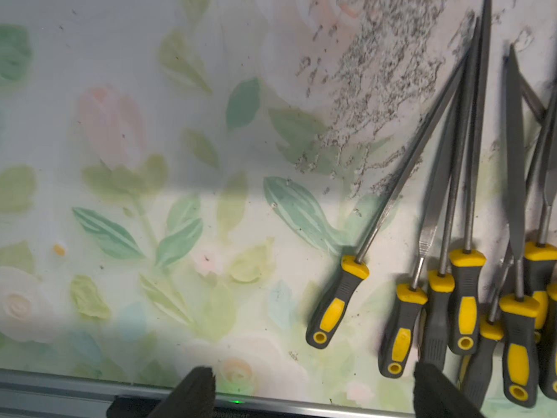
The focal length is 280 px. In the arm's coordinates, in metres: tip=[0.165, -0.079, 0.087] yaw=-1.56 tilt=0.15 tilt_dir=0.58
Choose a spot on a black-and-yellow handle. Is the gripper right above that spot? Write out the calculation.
Black-and-yellow handle: at (328, 314)
Going straight down, the gripper lands at: (325, 243)
Error right in the image ≈ 0.004 m
Error up in the image ≈ -0.038 m
Image right, in the arm's axes = (cos(yaw), sin(yaw)) = (cos(-1.56), sin(-1.56)) = (0.011, -1.000)
Image up, in the arm's axes = (-sin(yaw), cos(yaw)) = (1.000, 0.011)
Move = error right × image right + error up × image up = 0.004 × (0.011, -1.000) + (-0.038) × (1.000, 0.011) = (-0.038, -0.004) m
New position = tip + move = (0.165, -0.079) + (-0.038, -0.004) = (0.127, -0.083) m
Distance to move = √((-0.038)² + (-0.004)²) = 0.038 m
Lined up (within 0.02 m)? 0.038 ≥ 0.02, so no
